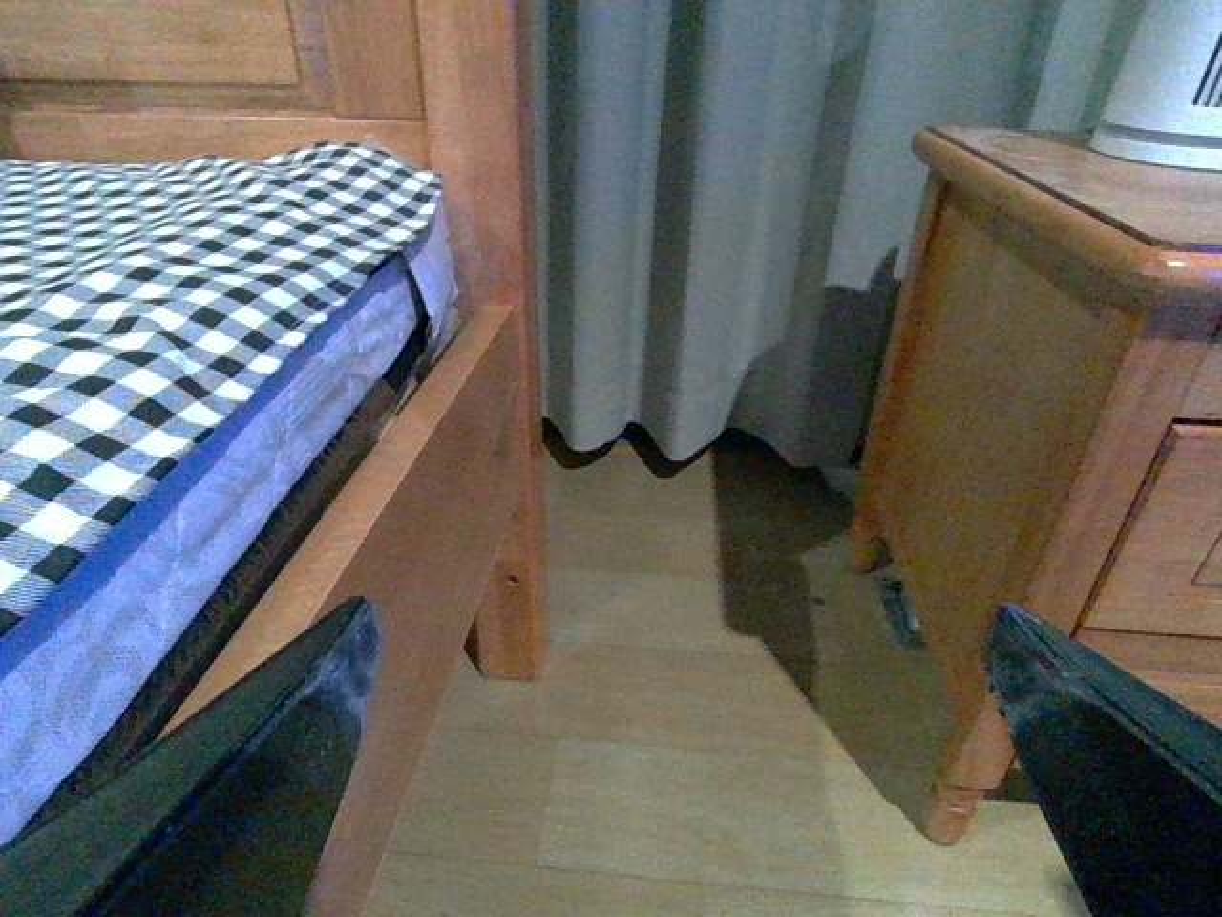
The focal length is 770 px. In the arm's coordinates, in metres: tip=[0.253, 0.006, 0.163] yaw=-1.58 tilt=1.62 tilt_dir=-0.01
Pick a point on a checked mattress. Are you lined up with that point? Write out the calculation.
Checked mattress: at (174, 287)
Where the gripper would land if lowered vertically: below the image
Gap right in the image ~ -0.170 m
Gap up in the image ~ 0.199 m
Image right, in the arm's axes = (cos(yaw), sin(yaw)) = (cos(-1.58), sin(-1.58)) = (-0.009, -1.000)
Image up, in the arm's axes = (-sin(yaw), cos(yaw)) = (1.000, -0.009)
Move = gap right * image right + gap up * image up = -0.170 * (-0.009, -1.000) + 0.199 * (1.000, -0.009) = (0.201, 0.168) m
Goal = tip + move = (0.253, 0.006) + (0.201, 0.168) = (0.454, 0.174) m
Length of the move = sqrt(0.201**2 + 0.168**2) = 0.262 m
Lined up (within 0.02 m)? 0.262 >= 0.02, so no
